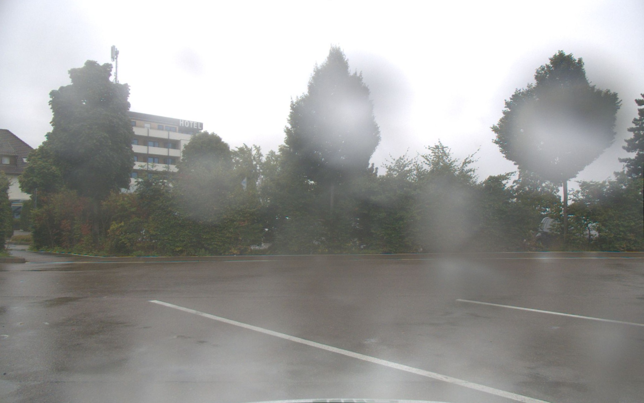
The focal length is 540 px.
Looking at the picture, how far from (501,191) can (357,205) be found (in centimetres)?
472

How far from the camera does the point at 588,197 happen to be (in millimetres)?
17803

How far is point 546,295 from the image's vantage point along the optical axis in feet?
29.5

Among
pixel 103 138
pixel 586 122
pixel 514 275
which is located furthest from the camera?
pixel 103 138

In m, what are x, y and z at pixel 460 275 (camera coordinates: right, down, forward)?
(2.76, 1.53, 11.20)

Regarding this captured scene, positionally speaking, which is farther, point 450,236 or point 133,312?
point 450,236

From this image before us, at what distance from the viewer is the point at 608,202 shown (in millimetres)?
17631

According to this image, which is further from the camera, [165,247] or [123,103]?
[123,103]

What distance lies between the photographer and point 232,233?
57.0 feet

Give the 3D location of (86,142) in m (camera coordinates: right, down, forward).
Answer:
(-8.80, -1.92, 19.82)

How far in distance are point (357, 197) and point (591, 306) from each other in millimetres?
10586

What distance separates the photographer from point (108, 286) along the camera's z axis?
1044 centimetres

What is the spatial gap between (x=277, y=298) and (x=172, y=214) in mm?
9357

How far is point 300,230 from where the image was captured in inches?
688

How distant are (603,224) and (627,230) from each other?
1.10 metres

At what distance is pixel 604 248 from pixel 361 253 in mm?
8001

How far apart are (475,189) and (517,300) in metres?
9.36

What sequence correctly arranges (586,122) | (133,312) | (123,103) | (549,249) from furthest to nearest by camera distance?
(123,103) > (549,249) > (586,122) > (133,312)

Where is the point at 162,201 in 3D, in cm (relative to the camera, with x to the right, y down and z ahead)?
(-533, 9, 1751)

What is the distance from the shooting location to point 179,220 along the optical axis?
17.3m

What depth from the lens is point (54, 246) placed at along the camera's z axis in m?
22.8

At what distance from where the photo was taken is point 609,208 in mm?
17564

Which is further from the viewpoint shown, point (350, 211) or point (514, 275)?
point (350, 211)
